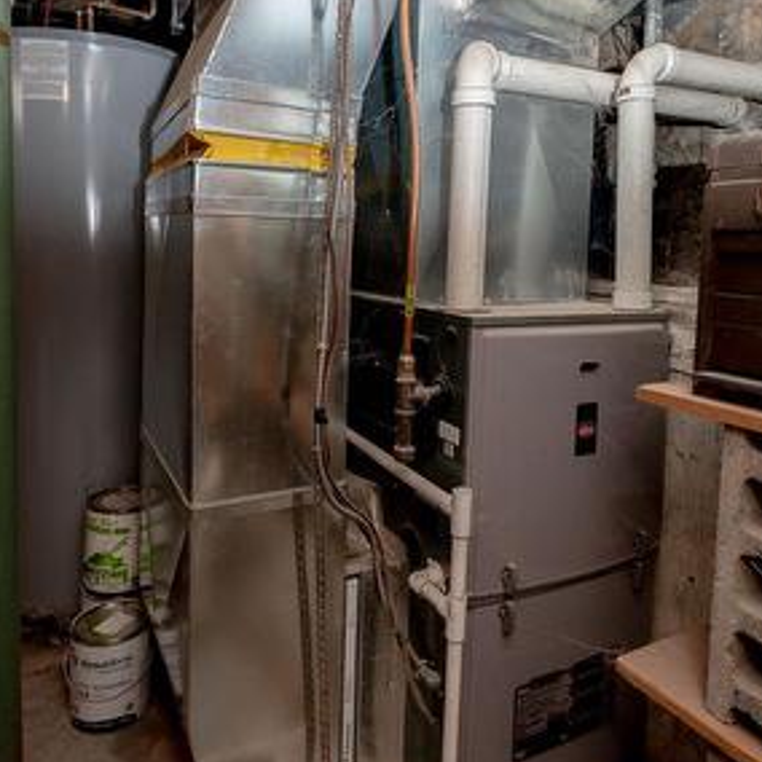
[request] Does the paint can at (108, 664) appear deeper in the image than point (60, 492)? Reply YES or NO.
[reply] NO
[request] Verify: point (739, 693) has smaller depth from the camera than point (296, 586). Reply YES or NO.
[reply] YES
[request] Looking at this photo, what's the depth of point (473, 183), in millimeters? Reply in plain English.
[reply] Around 913 mm.
